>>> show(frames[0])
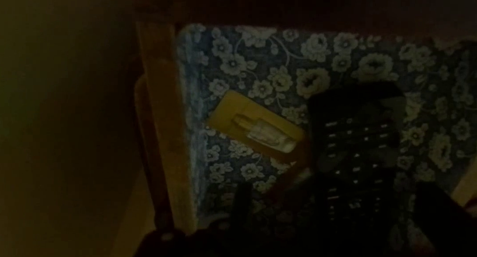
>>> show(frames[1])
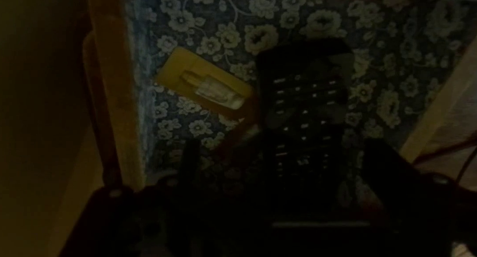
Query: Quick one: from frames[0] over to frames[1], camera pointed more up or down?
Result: down
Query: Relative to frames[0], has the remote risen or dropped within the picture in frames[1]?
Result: risen
